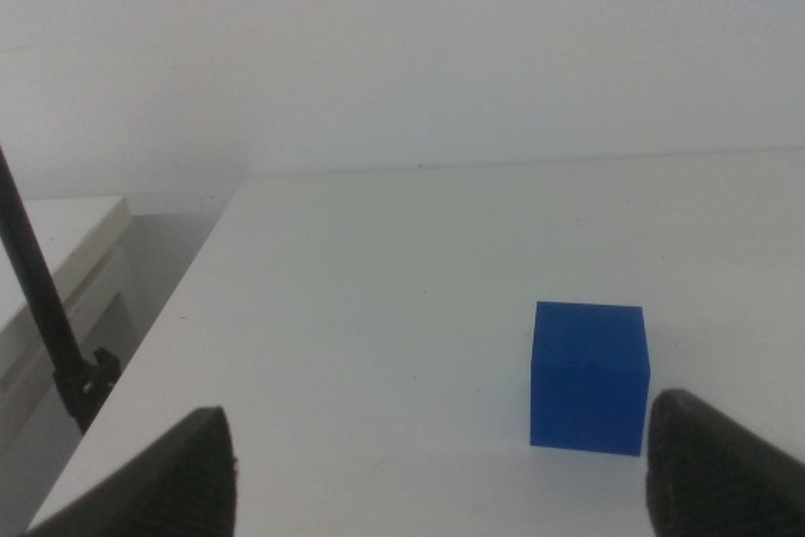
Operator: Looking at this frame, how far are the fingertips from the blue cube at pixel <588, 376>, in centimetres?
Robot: 19.6 centimetres
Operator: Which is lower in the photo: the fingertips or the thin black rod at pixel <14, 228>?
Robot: the fingertips
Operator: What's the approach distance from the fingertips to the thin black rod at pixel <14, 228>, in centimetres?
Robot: 29.6 centimetres
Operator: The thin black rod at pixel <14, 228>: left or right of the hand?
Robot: left
